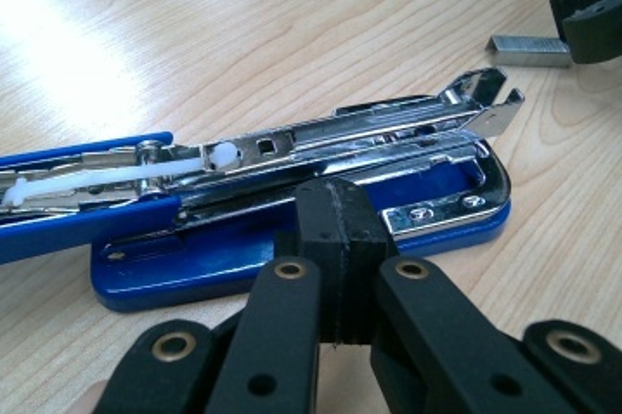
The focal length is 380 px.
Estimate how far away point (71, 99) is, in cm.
16.0
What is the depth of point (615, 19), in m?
0.146
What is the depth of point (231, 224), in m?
0.110
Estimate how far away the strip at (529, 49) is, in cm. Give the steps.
Actual size ~ 1.4 cm
Opposite edges: (529, 66), (530, 37)
Apparent size = sqrt((530 - 529)**2 + (66 - 37)**2) = 29 px
Distance from the camera = focal length * actual size / apparent size = 380 * 1.4 / 29 = 18.3 cm
